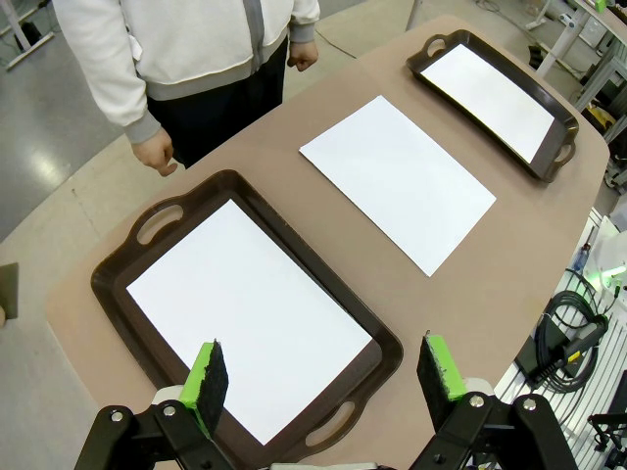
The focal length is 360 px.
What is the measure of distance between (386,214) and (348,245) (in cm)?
8.3

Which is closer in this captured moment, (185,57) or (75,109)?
(185,57)

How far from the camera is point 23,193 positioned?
1459mm

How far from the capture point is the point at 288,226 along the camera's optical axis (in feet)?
1.655

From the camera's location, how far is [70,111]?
1664 mm

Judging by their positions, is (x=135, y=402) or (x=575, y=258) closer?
(x=135, y=402)

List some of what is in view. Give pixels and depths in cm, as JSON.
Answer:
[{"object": "power strip", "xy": [564, 332], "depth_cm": 62.8}]

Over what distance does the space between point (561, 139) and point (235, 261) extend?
0.759 metres

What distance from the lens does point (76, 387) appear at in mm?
1170

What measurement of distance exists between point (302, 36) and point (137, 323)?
2.195ft

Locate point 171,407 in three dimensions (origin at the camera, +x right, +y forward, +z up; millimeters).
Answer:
(-43, 95, -53)

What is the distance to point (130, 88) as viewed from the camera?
476mm

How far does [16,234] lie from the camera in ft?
4.524

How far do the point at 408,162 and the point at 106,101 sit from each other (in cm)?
52.3

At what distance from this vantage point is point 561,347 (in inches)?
23.03

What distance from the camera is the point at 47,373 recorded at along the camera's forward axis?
1.174 m

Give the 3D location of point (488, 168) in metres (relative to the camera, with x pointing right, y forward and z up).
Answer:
(0.337, 0.606, 0.131)
